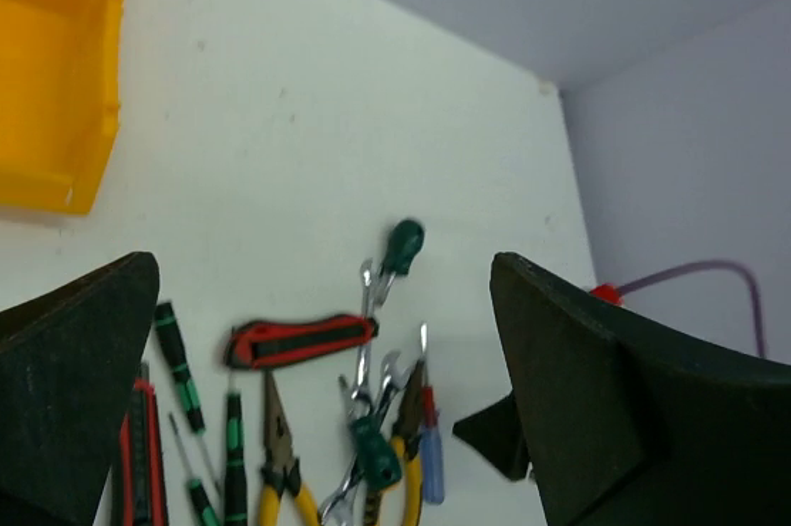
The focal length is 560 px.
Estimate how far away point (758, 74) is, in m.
0.736
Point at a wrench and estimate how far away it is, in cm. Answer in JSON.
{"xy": [337, 511], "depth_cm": 44.2}
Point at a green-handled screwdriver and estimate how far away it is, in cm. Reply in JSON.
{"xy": [179, 371], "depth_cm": 38.9}
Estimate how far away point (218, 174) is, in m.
0.468
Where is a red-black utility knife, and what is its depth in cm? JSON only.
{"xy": [262, 344], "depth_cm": 42.4}
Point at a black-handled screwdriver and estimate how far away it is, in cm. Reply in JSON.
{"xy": [236, 482], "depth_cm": 39.1}
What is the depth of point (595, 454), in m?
0.088
